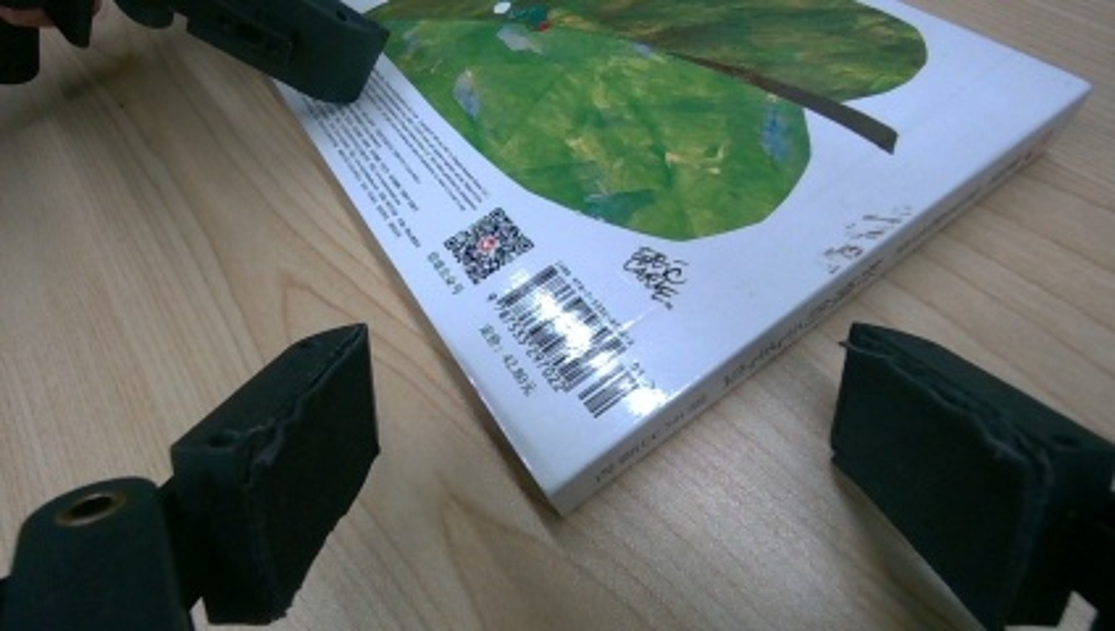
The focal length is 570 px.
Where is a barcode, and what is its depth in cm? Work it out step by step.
Location: (574, 343)
Edges: (540, 364), (604, 316)
Apparent size = √((604 - 540)² + (364 - 316)²) = 80 px
Actual size ≈ 1.4 cm
Depth = focal length · actual size / apparent size = 570 · 1.4 / 80 = 10.0 cm
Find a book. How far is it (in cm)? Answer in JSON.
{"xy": [640, 172], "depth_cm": 11.8}
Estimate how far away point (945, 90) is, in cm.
11.4
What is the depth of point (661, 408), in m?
0.09
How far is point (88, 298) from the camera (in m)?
0.15
